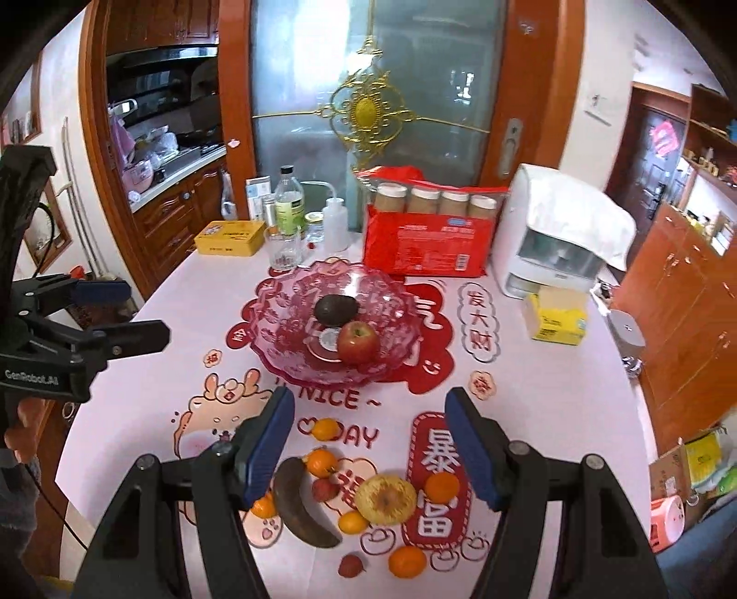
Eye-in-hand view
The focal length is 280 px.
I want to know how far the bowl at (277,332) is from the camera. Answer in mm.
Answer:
449 mm
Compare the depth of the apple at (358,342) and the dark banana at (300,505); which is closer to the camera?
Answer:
the dark banana
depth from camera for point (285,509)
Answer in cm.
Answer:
25.8 cm
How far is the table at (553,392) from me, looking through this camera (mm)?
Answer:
424 mm
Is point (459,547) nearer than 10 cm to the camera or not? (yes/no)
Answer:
no
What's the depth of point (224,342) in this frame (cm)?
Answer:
46.4 cm
